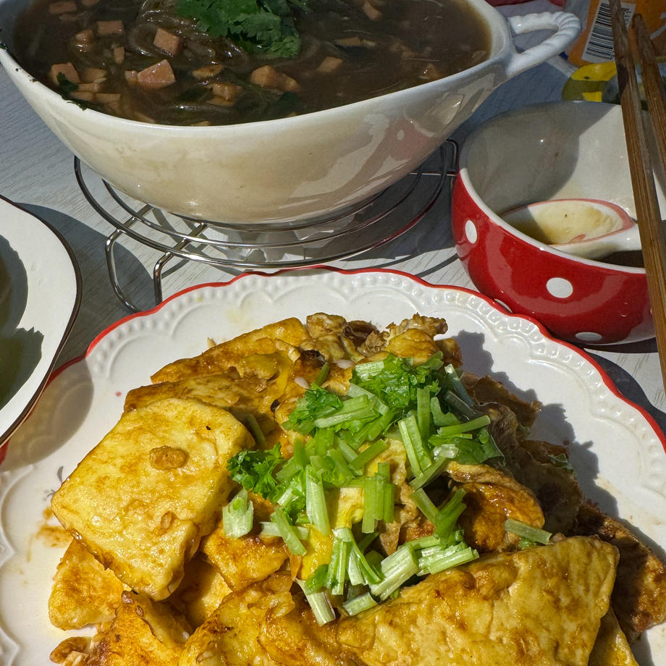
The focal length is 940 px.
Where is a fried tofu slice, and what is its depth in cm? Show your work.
Pixel: (498, 644)
Endpoints: (360, 661), (596, 630)
Size in the image = sqrt((596 - 360)**2 + (661 - 630)**2) = 238 px
Real size ~ 6.8 cm
Distance from the camera = focal length * real size / size in the image = 940 * 6.8 / 238 = 26.9 cm
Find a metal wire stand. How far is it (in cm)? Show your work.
Pixel: (262, 237)
Endpoints: (106, 244), (433, 203)
Size in the image = sqrt((433 - 106)**2 + (244 - 203)**2) = 330 px
Real size ~ 15.7 cm
Distance from the camera = focal length * real size / size in the image = 940 * 15.7 / 330 = 44.7 cm
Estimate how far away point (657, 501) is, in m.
0.334
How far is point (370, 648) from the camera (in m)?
0.273
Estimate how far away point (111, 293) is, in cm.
43.2
